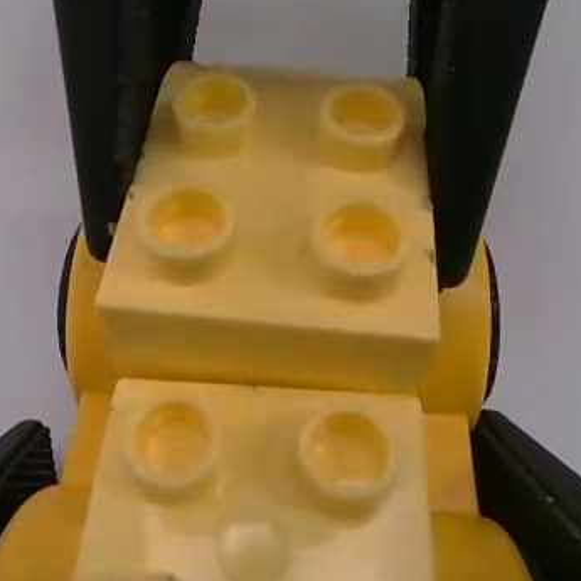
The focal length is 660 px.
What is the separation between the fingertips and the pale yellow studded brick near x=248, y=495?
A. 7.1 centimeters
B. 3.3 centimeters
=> B
